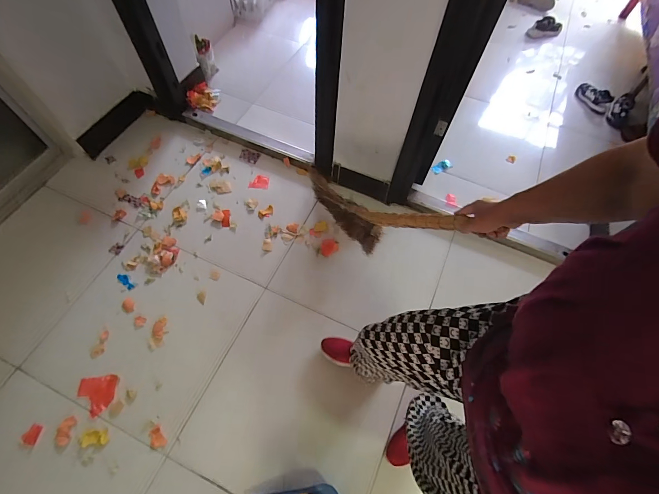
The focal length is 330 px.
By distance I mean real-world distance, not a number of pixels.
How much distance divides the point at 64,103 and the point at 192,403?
134.8cm

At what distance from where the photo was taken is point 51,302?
126.1 cm

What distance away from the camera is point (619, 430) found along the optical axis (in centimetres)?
18.0

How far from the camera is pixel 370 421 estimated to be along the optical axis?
1.099 metres

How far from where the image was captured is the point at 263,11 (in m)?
2.092

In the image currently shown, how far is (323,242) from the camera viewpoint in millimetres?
1417

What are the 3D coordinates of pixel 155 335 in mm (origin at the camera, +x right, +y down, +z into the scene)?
(-633, 322, 1194)

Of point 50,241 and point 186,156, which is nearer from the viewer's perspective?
point 50,241

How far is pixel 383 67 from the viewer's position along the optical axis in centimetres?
123.1

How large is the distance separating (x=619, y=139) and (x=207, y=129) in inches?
92.32

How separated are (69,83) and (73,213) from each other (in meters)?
0.541

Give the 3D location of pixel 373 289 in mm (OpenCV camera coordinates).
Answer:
(175, 168, 1298)

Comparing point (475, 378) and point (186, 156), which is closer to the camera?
point (475, 378)

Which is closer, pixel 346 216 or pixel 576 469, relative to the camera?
pixel 576 469

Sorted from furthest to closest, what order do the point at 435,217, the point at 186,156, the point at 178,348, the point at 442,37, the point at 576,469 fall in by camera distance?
1. the point at 186,156
2. the point at 178,348
3. the point at 442,37
4. the point at 435,217
5. the point at 576,469

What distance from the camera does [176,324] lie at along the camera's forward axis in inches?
48.19

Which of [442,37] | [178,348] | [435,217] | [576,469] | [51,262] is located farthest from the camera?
[51,262]

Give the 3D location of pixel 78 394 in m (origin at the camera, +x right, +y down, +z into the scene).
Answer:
(-0.840, 0.496, 1.098)

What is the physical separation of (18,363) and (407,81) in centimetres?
179.4

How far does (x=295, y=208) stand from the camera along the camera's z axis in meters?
1.505

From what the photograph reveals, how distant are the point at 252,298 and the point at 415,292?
63.9 centimetres

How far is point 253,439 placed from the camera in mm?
1043

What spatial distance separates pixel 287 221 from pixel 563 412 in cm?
131.7
